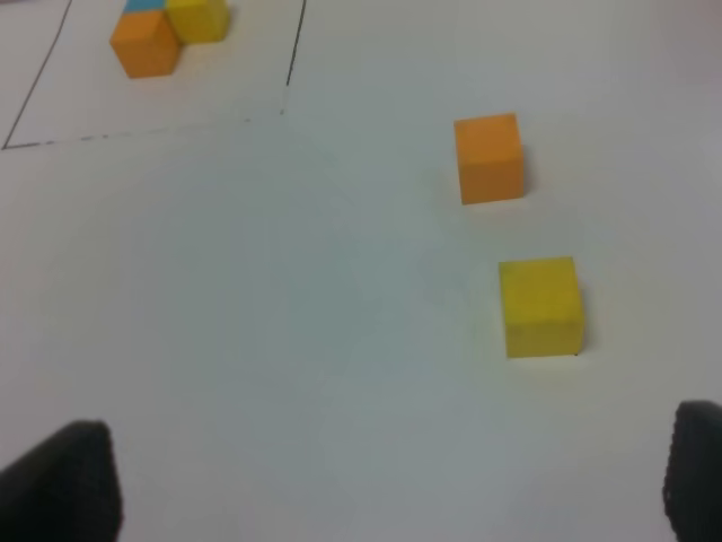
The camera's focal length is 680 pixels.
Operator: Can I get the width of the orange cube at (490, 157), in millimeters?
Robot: 40 millimeters.
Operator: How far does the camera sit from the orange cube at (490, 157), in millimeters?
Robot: 430 millimeters.
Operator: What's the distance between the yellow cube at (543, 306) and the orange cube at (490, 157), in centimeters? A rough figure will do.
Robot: 12 centimeters.
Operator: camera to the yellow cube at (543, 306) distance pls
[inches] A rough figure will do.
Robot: 14 inches.
